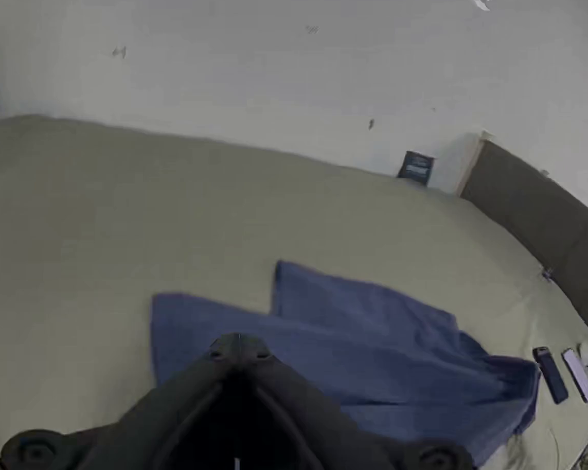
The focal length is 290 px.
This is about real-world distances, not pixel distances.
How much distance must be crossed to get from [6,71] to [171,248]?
3.616ft

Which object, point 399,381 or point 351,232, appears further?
point 351,232

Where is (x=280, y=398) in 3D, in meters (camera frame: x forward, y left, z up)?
(0.074, 0.002, -0.046)

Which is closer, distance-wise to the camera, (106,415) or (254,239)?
(106,415)

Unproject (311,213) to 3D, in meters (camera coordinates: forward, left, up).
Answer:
(0.684, -0.041, 0.050)

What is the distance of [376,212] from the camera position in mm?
810

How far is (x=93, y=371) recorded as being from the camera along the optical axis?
238 mm

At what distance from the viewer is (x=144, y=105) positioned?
0.87m

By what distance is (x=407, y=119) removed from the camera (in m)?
1.13

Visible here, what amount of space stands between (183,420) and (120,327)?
0.978 feet

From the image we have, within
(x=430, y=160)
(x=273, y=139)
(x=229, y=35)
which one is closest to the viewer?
(x=229, y=35)

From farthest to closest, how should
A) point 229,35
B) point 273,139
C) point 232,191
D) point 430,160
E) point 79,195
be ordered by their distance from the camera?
1. point 430,160
2. point 273,139
3. point 229,35
4. point 232,191
5. point 79,195

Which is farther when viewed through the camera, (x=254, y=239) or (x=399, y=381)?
(x=254, y=239)

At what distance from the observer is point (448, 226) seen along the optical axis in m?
0.91

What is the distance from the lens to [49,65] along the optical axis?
0.67 m

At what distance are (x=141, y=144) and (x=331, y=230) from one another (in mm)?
597

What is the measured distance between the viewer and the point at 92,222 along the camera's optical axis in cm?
41.2

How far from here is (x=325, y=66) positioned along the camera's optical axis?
0.94 metres

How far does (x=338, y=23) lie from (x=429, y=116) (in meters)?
0.56

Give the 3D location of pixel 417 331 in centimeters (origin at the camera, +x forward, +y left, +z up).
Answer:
(44.2, -20.6, -15.7)

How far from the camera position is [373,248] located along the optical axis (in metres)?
0.64

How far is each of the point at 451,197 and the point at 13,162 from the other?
160.6 cm

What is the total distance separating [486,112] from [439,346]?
1300 millimetres
